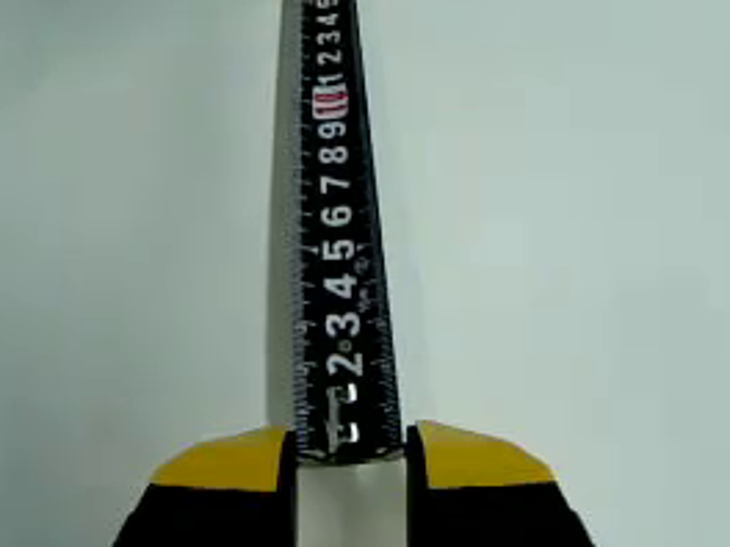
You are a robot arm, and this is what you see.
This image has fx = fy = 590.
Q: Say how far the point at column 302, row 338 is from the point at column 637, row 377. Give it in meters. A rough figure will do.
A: ~0.10 m
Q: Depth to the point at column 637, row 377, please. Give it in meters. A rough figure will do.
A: ~0.16 m
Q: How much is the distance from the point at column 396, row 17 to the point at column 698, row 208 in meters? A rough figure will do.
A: ~0.13 m
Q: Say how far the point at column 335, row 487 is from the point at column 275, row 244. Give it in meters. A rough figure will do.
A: ~0.07 m
